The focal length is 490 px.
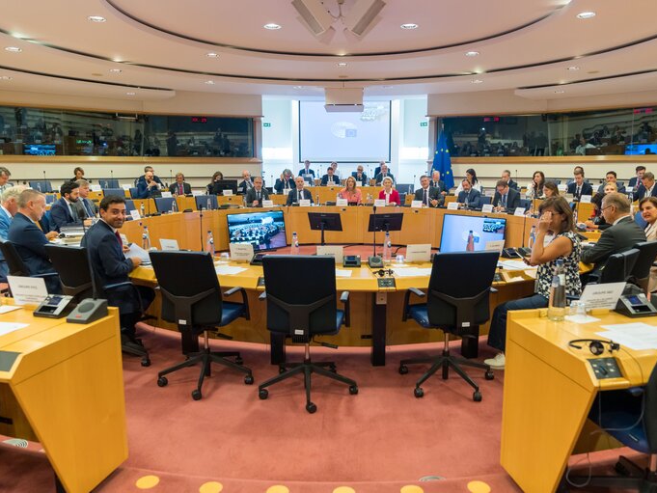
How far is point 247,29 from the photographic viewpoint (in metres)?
6.86

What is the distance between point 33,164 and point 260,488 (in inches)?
480

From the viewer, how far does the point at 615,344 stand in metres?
2.04

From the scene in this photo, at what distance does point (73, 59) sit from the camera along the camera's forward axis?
8.25m

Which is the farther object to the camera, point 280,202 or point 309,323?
point 280,202

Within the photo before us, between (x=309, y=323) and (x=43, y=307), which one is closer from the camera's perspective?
(x=43, y=307)

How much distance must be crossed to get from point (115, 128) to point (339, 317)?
38.7 feet

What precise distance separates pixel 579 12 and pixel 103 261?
5.85 m

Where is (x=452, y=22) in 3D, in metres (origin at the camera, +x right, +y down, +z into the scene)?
(1.66, -2.98, 6.42)

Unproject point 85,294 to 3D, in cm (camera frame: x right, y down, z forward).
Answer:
(-194, 39, 392)

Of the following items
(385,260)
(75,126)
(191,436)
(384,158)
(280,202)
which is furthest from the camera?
(384,158)

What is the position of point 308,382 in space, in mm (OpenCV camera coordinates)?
(-143, 964, 3441)

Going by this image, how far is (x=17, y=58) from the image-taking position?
8.25m

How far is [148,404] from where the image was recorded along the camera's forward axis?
11.3 feet

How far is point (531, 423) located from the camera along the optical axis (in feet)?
7.33

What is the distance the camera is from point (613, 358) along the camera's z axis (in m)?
1.96

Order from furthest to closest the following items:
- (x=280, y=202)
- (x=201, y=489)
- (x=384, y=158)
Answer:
(x=384, y=158) → (x=280, y=202) → (x=201, y=489)

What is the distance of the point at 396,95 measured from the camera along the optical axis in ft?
42.2

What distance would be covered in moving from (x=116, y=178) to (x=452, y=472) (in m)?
12.5

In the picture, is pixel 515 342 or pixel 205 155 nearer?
pixel 515 342

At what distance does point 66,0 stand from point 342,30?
339cm

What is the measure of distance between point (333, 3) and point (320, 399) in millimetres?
4629

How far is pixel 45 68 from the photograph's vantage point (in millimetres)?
9083
